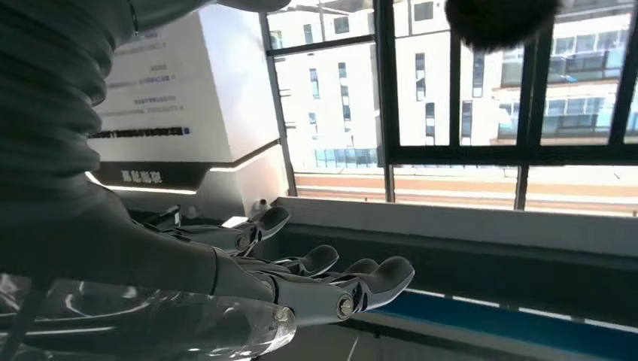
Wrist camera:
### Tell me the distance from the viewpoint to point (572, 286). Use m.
2.577 m

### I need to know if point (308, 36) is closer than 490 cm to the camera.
Yes

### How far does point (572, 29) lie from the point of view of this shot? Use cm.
245.2 cm

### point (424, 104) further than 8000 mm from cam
No

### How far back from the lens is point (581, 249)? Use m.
2.633 m

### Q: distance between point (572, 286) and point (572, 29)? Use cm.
201.0 cm

